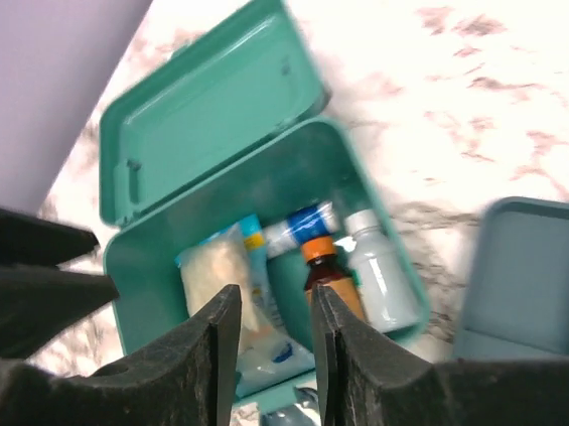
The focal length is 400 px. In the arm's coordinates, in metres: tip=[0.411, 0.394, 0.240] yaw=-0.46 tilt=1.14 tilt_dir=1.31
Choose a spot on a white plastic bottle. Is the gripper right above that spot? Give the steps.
White plastic bottle: at (389, 301)
Going straight down, the gripper lands at: (370, 311)
Error right in the picture ~ 0.016 m
Error up in the picture ~ 0.007 m
Picture right, in the arm's axes = (cos(yaw), sin(yaw)) = (cos(-0.46), sin(-0.46)) = (0.896, -0.444)
Picture up, in the arm's axes = (-sin(yaw), cos(yaw)) = (0.444, 0.896)
Move = error right * picture right + error up * picture up = 0.016 * (0.896, -0.444) + 0.007 * (0.444, 0.896) = (0.017, -0.001) m
Goal = tip + move = (0.411, 0.394) + (0.017, -0.001) = (0.428, 0.393) m
Length of the move = sqrt(0.017**2 + (-0.001)**2) = 0.017 m
Lined up (within 0.02 m)? 0.017 < 0.02, so yes
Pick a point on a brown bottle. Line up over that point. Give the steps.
Brown bottle: at (319, 252)
Going straight down, the gripper lands at: (370, 311)
Error right in the picture ~ -0.042 m
Error up in the picture ~ 0.051 m
Picture right, in the arm's axes = (cos(yaw), sin(yaw)) = (cos(-0.46), sin(-0.46)) = (0.896, -0.444)
Picture up, in the arm's axes = (-sin(yaw), cos(yaw)) = (0.444, 0.896)
Move = error right * picture right + error up * picture up = -0.042 * (0.896, -0.444) + 0.051 * (0.444, 0.896) = (-0.015, 0.064) m
Goal = tip + move = (0.411, 0.394) + (-0.015, 0.064) = (0.396, 0.458) m
Length of the move = sqrt((-0.015)**2 + 0.064**2) = 0.066 m
Lined up before moving (within 0.02 m)? 0.066 >= 0.02, so no
